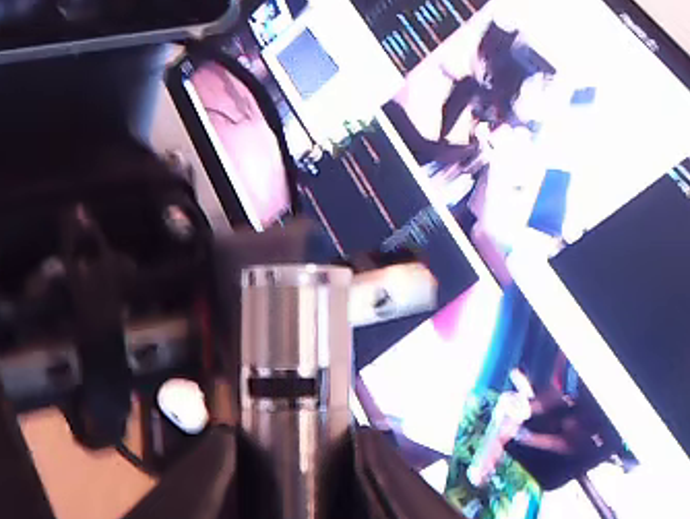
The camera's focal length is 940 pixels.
- how far away is the lit monitor at column 637, row 296 from the camera in this shot
- 63.5 centimeters.
- In terms of distance from the camera, does the spot at pixel column 191, row 517 exceed the spot at pixel column 153, row 377?
- No.
- Can you tell how much farther the camera is from the spot at pixel column 284, row 63 than from the spot at pixel column 453, row 513?
- 75.8 centimeters.
- distance from camera to the spot at pixel column 139, row 350?
- 22.4 centimeters.
- How far off is the spot at pixel column 116, row 185 from whoever took this picture?
- 22.3 centimeters.
